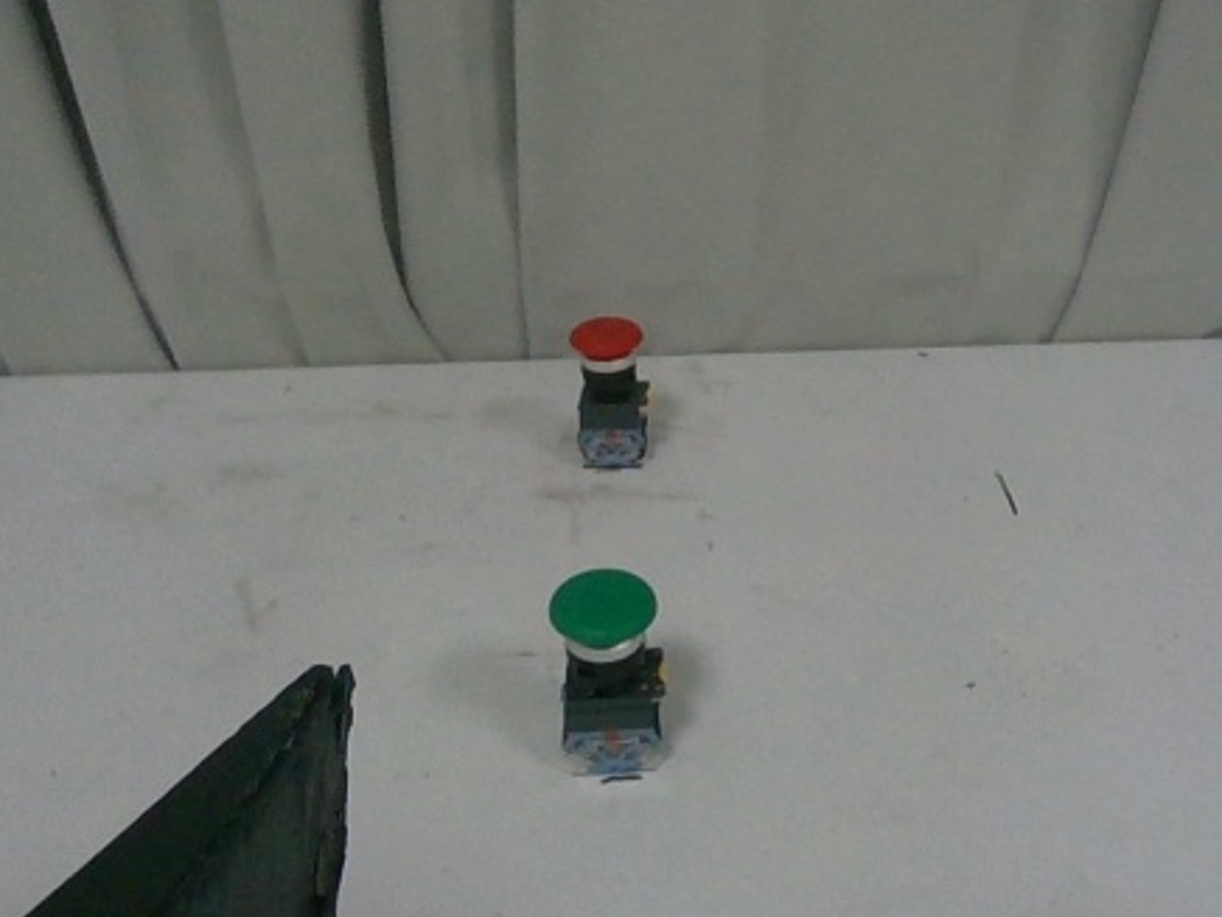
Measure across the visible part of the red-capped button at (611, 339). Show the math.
Actual span ≈ 3.6 cm
Endpoints: (570, 339), (640, 339)
Span in the image = 640 − 570 = 70 px
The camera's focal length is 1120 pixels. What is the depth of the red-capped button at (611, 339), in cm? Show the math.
Depth = focal length × actual span ÷ span in the image = 1120 × 3.6 ÷ 70 = 57.6 cm
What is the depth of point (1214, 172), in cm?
62.7
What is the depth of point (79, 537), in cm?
56.8
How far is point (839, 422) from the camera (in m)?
0.64
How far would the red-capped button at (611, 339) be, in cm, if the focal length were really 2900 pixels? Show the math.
Depth = focal length × actual span ÷ span in the image = 2900 × 3.6 ÷ 70 = 149.1 cm
